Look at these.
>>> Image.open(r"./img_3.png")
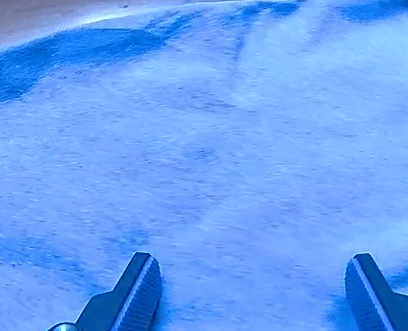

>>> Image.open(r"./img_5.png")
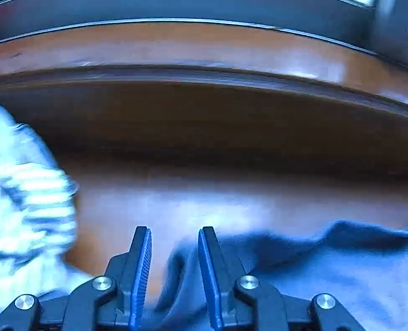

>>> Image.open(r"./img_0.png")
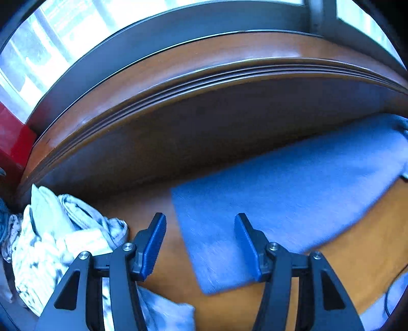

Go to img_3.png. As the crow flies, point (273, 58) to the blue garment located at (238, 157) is 6 centimetres.
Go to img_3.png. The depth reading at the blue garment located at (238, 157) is 15 centimetres.
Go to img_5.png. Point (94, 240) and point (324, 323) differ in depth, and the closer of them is point (324, 323).
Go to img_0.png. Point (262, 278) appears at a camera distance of 6 centimetres.
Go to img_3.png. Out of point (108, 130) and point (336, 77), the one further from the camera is point (336, 77).
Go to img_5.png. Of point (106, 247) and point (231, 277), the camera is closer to point (231, 277).
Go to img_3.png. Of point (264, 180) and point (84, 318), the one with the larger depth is point (264, 180).
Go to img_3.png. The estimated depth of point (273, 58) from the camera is 18 centimetres.
